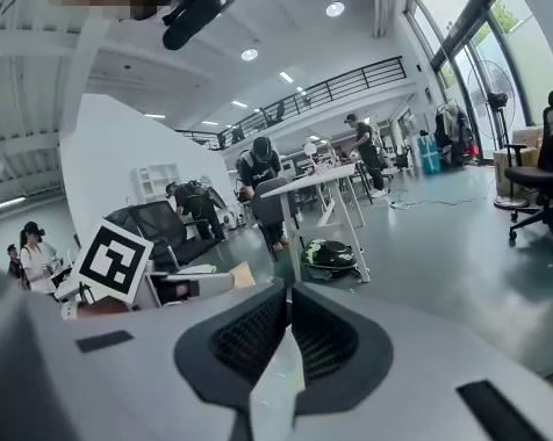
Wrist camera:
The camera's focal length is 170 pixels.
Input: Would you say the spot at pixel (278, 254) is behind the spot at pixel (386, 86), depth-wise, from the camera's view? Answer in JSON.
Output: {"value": false}
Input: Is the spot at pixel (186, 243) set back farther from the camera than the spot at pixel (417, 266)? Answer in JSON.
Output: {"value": true}
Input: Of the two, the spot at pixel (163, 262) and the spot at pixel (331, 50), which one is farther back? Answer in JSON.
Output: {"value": "spot at pixel (331, 50)"}
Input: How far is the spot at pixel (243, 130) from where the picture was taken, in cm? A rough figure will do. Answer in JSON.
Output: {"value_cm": 690}
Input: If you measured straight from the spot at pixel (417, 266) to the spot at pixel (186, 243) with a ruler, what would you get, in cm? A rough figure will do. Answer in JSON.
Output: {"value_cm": 207}
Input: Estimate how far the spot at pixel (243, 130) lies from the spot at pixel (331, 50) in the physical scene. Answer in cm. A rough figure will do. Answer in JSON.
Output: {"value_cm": 464}
